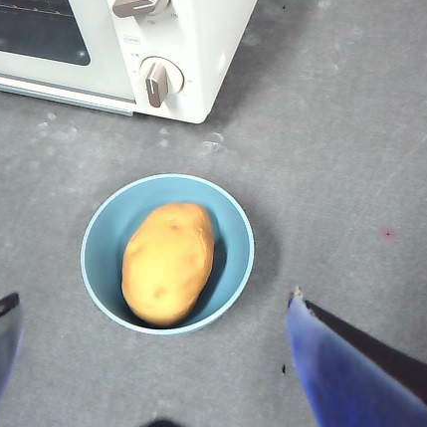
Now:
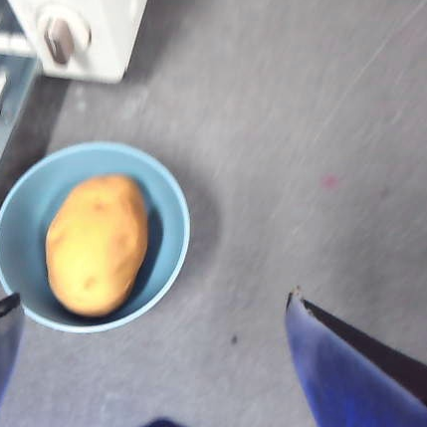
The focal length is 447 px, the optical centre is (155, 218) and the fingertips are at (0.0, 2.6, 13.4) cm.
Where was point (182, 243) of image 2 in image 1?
[245, 268]
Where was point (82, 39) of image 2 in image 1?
[175, 85]
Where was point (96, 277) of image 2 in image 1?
[165, 288]
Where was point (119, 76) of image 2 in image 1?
[202, 119]
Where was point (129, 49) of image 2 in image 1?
[214, 97]
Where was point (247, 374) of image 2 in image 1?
[293, 402]
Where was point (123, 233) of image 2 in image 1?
[194, 252]
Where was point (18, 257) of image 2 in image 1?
[99, 264]
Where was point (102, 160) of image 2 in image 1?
[179, 189]
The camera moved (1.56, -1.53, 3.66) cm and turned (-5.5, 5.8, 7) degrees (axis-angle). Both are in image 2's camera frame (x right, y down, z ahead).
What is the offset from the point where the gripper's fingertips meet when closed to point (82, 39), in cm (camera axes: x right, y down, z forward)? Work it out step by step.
Match in image 1: (175, 85)
Lens distortion: small
Without the rotation = (175, 85) rotated by (5.5, -5.8, -7) degrees = (110, 38)
Disparity in x = 110 - 82 = 28 px
Pixels from centre = 110 - 155 = -45 px
Depth = (focal length * move right - pixels from centre * move ahead) / disparity = (447 * 1.56 - (-45) * 3.66) / 28 = (697.32 - (-164.7)) / 28 = 862.02 / 28 = 30.8 cm
Right of the camera = (x - centre x) * depth / focal length = (82 - 155) * 30.8 / 447 = -5.0 cm
Down from the camera = (y - centre y) * depth / focal length = (39 - 218) * 30.8 / 447 = -12.3 cm
From the fingertips = (right, down, depth) - fingertips = (-5.0, -12.3, 30.8) - (0.0, 2.6, 13.4) = (-5.0, -14.9, 17.4) cm
Is that point where the fingertips would close? no
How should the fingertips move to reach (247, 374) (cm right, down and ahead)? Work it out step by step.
Match in image 1: (293, 402)
Lens distortion: small
Without the rotation = (293, 402) rotated by (5.5, -5.8, -7) degrees = (259, 335)
Disparity in y = 335 - 374 = -39 px
Pixels from centre = 335 - 218 = 117 px
Depth = (focal length * move down - pixels from centre * move ahead) / disparity = (447 * (-1.53) - 117 * 3.66) / (-39) = (-683.91 - 428.22) / (-39) = -1112.13 / (-39) = 28.5 cm
Right of the camera = (x - centre x) * depth / focal length = (247 - 155) * 28.5 / 447 = 5.9 cm
Down from the camera = (y - centre y) * depth / focal length = (374 - 218) * 28.5 / 447 = 9.9 cm
From the fingertips = (right, down, depth) - fingertips = (5.9, 9.9, 28.5) - (0.0, 2.6, 13.4) = (5.9, 7.3, 15.1) cm
Is that point where the fingertips would close? no
